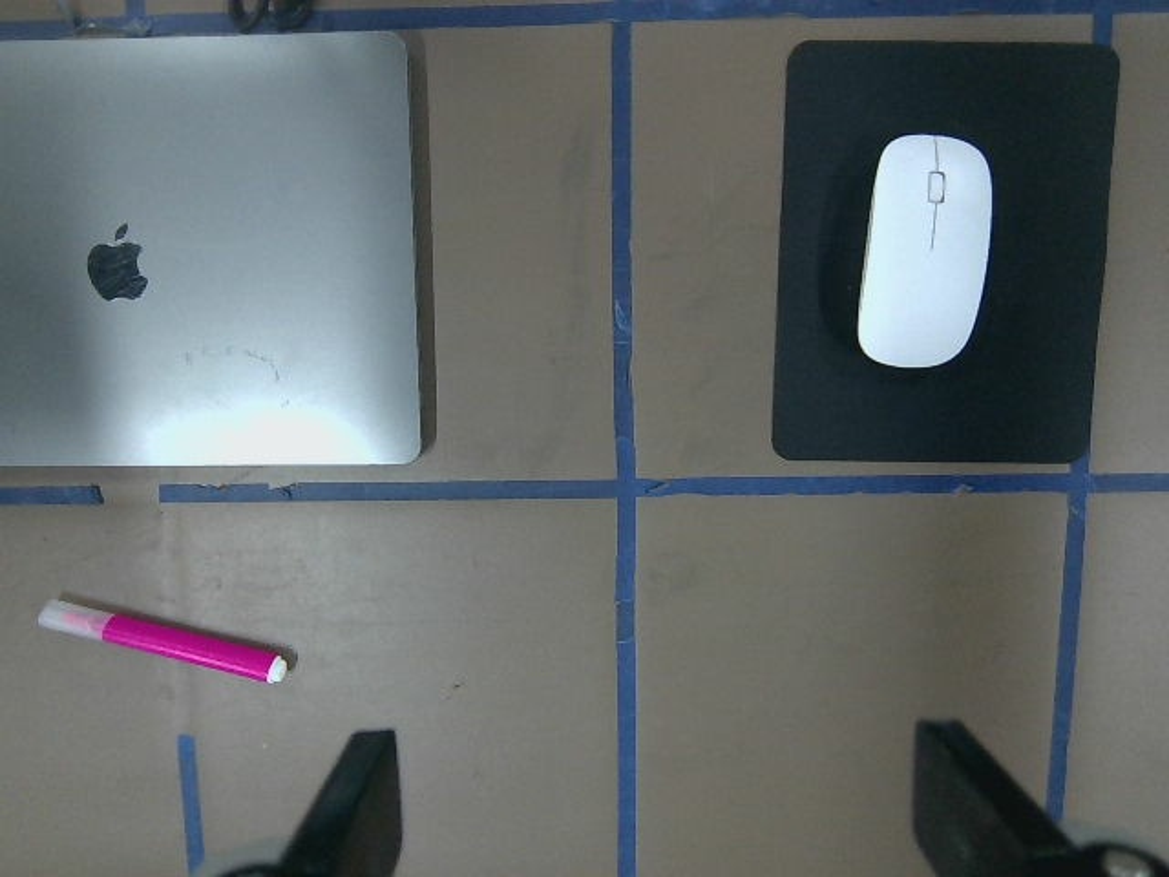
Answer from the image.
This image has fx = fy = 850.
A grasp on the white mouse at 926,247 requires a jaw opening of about 0.059 meters.
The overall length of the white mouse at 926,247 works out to 0.111 meters.
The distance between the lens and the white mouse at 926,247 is 0.408 meters.
